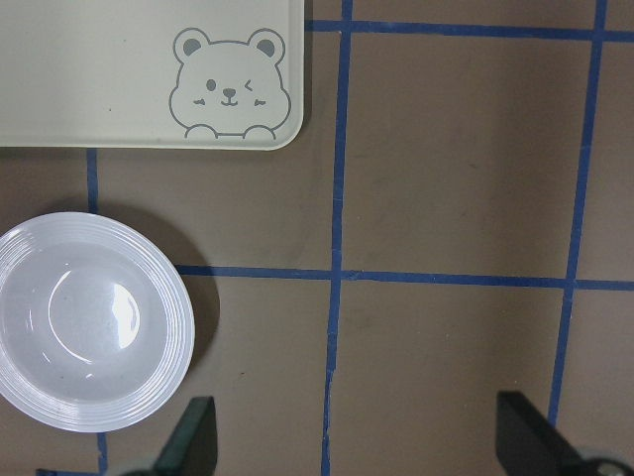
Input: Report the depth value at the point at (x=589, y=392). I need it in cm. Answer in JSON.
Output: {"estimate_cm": 48.6}
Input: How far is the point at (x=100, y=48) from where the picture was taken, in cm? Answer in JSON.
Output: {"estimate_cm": 43.2}
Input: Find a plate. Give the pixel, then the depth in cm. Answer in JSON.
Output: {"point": [89, 323], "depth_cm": 47.4}
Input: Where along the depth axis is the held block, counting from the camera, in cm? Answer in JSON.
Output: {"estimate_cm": null}
